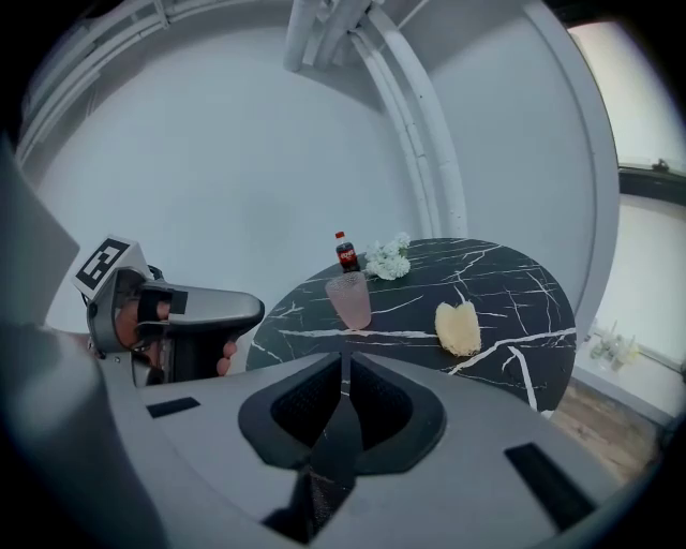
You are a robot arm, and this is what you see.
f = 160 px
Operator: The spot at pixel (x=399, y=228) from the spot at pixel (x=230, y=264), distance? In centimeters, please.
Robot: Best guess: 106.2cm.
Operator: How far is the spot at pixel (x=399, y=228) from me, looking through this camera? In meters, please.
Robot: About 1.066m from the camera.
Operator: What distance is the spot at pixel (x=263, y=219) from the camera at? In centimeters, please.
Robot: I'd say 77.2cm.
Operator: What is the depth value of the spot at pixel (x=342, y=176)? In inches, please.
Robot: Estimated at 34.0in.
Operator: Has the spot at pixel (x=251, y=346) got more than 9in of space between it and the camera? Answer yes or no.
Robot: yes
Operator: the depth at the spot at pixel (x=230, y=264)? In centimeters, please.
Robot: Its depth is about 76.0cm.
